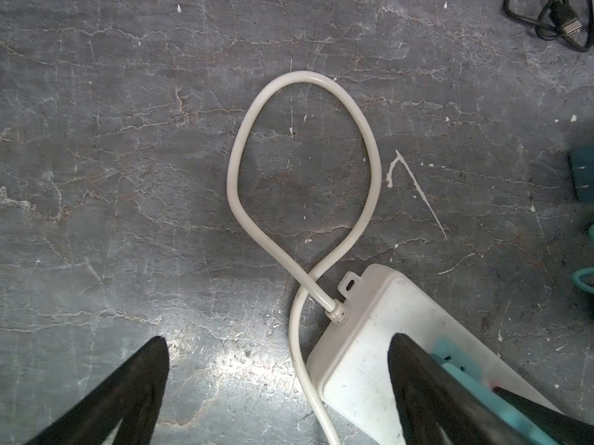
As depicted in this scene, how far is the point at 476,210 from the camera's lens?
0.629ft

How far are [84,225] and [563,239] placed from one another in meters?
0.337

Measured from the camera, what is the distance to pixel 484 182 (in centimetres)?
19.3

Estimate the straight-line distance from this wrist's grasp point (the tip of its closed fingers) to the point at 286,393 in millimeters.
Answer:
87

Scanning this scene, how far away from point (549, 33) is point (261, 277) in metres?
0.275

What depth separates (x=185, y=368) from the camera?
0.495 feet

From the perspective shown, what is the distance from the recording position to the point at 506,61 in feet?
0.643

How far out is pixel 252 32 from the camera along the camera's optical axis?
156 mm

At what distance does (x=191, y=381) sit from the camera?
15.2 cm

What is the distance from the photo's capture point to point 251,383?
0.523 feet

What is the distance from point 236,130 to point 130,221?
0.083m

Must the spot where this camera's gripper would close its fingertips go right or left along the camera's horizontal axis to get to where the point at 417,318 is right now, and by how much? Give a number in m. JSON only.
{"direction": "right", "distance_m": 0.075}

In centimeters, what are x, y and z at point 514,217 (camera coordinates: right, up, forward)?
(16.2, 0.4, 19.9)

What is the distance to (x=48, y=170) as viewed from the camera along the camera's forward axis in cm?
13.3

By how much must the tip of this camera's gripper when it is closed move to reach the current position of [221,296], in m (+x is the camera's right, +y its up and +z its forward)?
(-0.040, 0.003, 0.059)

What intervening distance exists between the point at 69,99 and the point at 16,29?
0.047 metres

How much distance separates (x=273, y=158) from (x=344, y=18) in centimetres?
10.5

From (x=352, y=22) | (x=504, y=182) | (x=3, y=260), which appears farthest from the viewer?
(x=504, y=182)

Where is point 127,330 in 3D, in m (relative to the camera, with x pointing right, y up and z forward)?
(-0.101, -0.060, 0.144)

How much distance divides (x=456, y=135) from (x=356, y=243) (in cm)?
10.6

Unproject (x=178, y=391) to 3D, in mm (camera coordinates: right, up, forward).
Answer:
(-72, -96, 150)

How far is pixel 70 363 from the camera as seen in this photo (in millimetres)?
138

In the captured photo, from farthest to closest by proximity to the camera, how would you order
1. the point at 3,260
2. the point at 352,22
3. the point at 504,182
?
the point at 504,182, the point at 352,22, the point at 3,260

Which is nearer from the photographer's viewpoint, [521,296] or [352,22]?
[352,22]

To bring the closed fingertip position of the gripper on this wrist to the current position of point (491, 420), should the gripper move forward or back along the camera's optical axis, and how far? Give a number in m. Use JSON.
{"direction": "back", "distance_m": 0.033}

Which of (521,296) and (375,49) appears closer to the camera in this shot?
(375,49)
